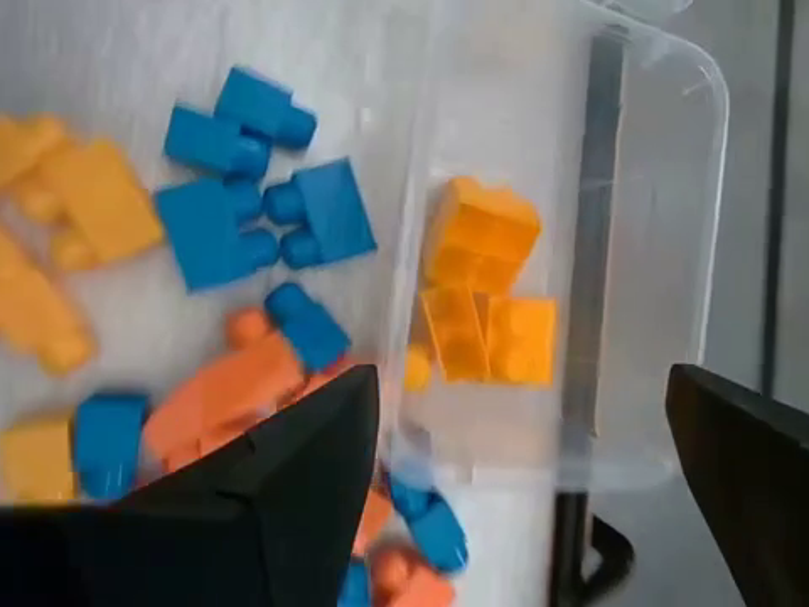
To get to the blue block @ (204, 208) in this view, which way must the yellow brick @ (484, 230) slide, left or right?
left
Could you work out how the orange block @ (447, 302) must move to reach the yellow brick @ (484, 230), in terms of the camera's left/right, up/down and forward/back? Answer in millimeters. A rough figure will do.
right by 25 millimetres; up by 49 millimetres; back by 0 millimetres
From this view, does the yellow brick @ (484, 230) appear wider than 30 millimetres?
yes
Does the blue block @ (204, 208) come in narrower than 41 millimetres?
no
